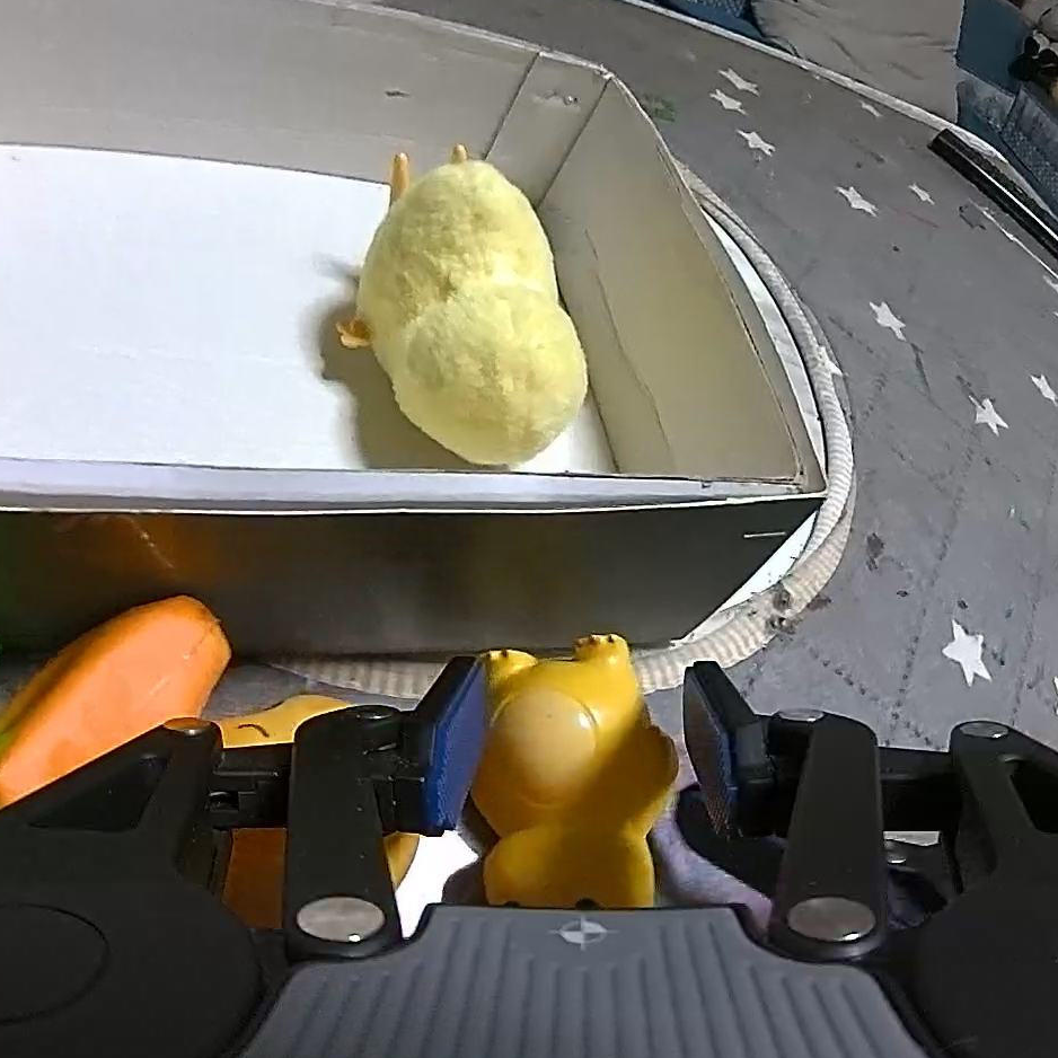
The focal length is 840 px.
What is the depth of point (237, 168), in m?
0.268
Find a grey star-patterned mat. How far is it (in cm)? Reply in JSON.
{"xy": [954, 361], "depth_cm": 40.6}
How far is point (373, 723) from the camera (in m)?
0.102
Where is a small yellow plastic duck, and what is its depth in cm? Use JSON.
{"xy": [571, 767], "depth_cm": 14.1}
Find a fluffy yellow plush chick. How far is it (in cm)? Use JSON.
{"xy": [469, 316], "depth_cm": 19.6}
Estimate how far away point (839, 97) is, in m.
0.608
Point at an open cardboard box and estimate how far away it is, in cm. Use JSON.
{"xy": [244, 564], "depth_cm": 13.8}
